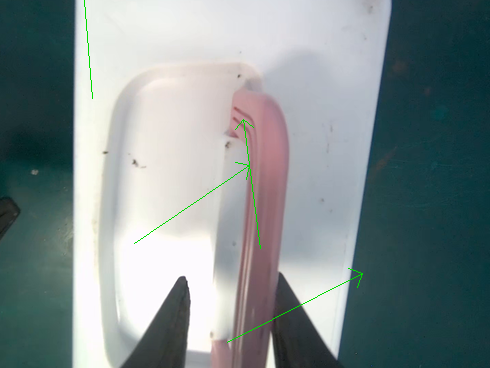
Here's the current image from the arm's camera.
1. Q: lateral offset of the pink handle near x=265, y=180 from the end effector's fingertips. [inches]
0.5 right
